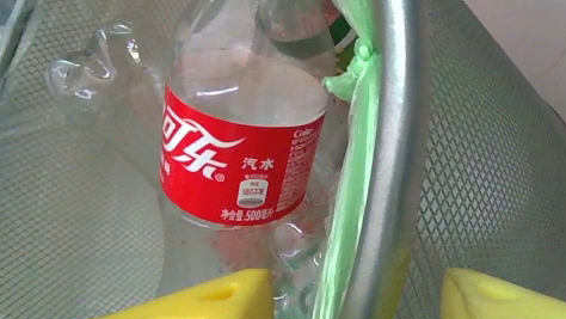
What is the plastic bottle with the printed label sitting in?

The bottle is in a metal mesh basket.

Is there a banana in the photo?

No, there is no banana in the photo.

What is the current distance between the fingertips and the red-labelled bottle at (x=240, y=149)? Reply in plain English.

I estimate 8.3 cm.

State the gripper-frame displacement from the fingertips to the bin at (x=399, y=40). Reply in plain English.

That's 0.7 cm right, 4.8 cm up and 1.3 cm forward.

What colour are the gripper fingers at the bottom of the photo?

The gripper fingers are yellow.

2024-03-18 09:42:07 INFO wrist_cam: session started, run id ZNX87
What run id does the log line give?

ZNX87

